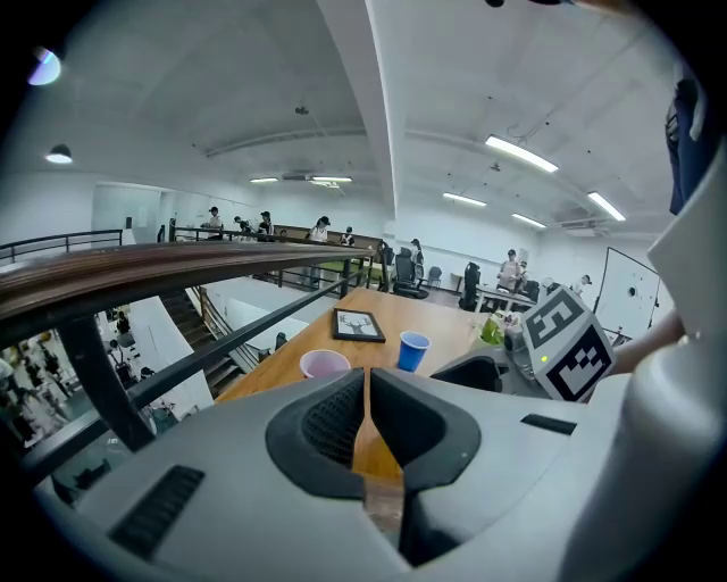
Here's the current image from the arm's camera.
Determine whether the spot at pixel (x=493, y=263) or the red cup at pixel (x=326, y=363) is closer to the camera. the red cup at pixel (x=326, y=363)
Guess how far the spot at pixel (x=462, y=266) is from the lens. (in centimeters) 533.9 centimeters
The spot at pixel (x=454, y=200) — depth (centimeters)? 498.7 centimeters
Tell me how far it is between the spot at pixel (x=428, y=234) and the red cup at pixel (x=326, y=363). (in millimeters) 5864 millimeters
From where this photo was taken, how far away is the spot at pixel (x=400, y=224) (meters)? 5.452 meters
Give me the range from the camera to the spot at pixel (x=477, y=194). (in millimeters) 4426 millimeters
